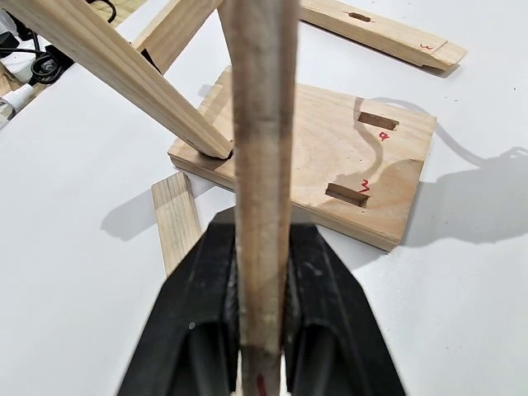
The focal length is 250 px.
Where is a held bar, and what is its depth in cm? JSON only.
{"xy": [262, 124], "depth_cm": 4.9}
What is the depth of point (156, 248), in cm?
25.0
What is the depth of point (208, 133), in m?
0.203
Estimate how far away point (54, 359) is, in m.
0.219
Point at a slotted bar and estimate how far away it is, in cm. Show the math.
Position in the image: (384, 34)
Edges: (374, 50), (387, 18)
Span in pixels = sqrt((387 - 374)^2 + (50 - 18)^2) = 35 px
True span ≈ 4.7 cm
Depth = focal length * true span / span in pixels = 250 * 4.7 / 35 = 33.6 cm
